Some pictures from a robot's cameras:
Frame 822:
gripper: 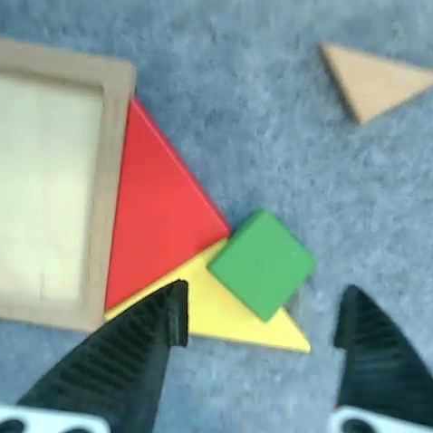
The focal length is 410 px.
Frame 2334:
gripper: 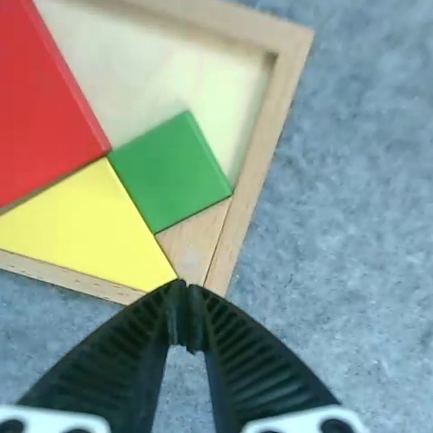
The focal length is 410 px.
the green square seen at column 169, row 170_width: 4 centimeters
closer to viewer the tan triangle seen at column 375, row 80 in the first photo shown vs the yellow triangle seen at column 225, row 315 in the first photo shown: the tan triangle
